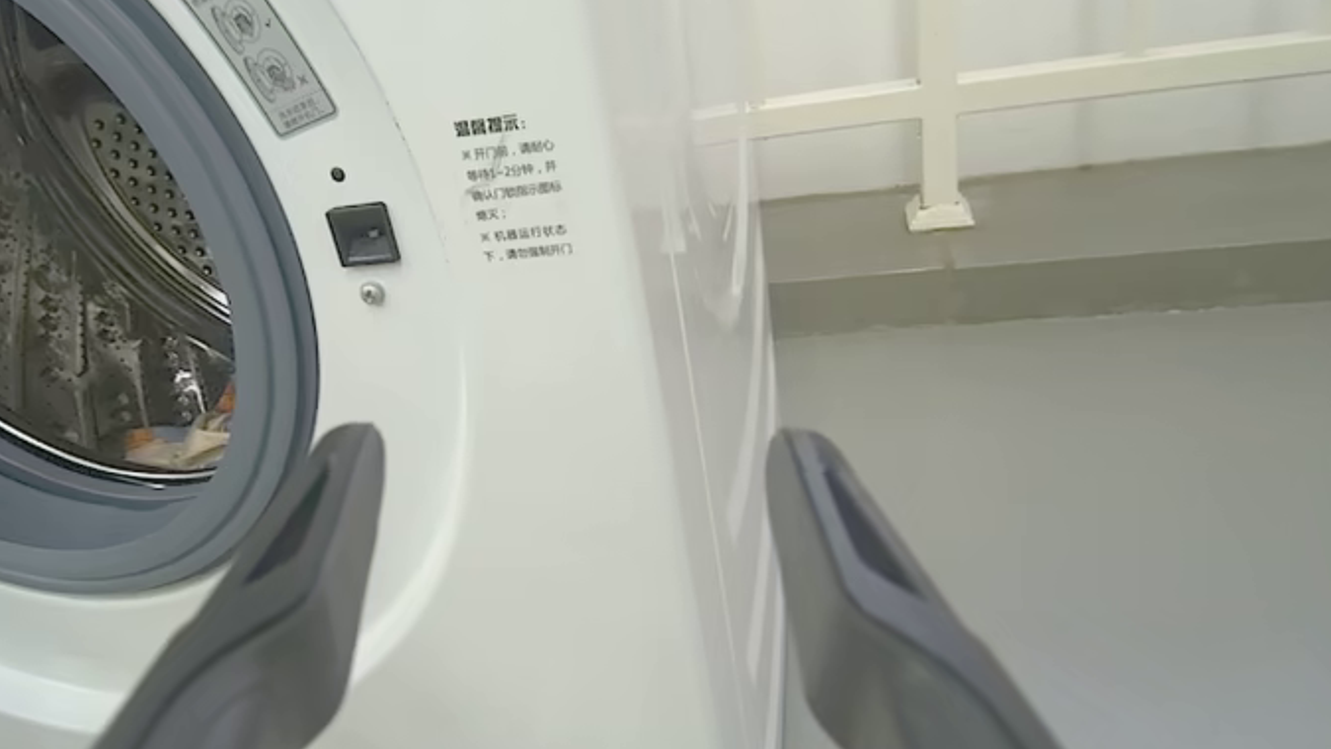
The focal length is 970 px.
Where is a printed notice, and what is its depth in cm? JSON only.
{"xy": [508, 157], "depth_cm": 29.0}
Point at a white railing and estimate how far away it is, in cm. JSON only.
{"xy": [1016, 87], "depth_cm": 109.9}
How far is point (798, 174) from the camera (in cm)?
125.6
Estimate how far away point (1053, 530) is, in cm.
78.6
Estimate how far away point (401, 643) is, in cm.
40.8
